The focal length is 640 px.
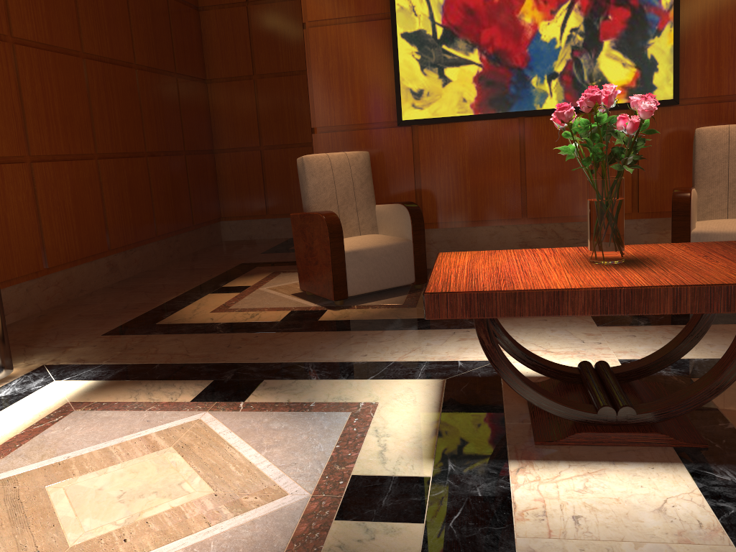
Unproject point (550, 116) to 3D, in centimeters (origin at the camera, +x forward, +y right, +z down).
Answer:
(469, 135, -99)

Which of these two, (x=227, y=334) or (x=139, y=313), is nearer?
(x=227, y=334)

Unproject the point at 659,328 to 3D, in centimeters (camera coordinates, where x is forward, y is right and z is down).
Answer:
(315, 144, 38)

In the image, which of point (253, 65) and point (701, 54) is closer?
point (701, 54)

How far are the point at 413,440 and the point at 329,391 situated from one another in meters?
0.59

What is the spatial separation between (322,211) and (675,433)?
100 inches

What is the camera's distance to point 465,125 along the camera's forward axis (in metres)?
4.81

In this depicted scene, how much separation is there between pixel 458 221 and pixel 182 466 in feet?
10.8

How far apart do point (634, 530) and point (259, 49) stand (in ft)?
21.7

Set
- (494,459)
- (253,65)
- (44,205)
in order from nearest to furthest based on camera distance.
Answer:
1. (494,459)
2. (44,205)
3. (253,65)

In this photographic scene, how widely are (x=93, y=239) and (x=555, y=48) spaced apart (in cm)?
383

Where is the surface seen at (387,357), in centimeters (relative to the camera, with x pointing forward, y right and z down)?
(300, 9, 50)

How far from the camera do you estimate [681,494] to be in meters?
1.71

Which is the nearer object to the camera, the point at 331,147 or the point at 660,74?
the point at 660,74

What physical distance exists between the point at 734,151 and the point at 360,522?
3576mm

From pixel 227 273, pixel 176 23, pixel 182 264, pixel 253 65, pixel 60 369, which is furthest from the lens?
pixel 253 65

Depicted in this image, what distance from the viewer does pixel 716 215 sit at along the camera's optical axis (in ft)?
13.4

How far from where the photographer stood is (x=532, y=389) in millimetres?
2065

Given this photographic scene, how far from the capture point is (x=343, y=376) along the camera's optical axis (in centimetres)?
280

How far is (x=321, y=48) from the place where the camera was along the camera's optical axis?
16.1 ft

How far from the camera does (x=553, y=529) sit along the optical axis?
1.60 meters

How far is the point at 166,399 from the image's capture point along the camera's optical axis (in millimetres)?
2672

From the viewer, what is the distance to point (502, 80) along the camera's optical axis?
465 centimetres
